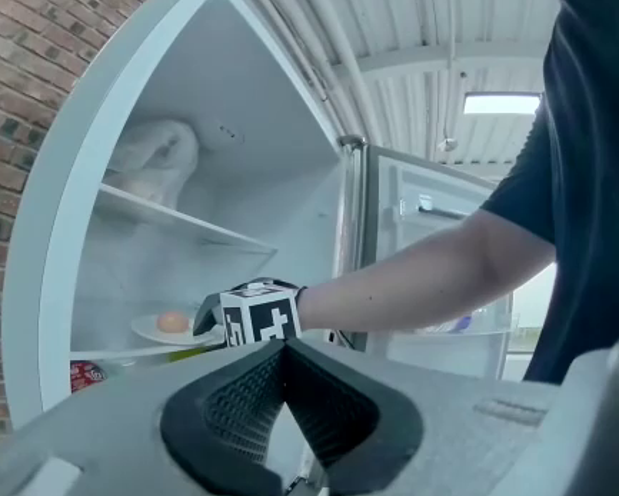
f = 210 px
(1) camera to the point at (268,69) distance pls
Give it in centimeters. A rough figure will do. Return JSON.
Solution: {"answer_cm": 25}
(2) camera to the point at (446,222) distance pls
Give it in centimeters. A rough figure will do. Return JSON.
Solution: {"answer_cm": 43}
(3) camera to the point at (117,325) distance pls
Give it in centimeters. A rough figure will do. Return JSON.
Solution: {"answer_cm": 40}
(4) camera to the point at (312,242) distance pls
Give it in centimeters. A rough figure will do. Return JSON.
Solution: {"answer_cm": 50}
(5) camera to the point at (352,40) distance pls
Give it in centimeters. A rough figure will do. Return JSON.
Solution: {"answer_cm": 126}
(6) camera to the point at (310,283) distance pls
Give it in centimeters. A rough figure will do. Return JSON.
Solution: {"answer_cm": 48}
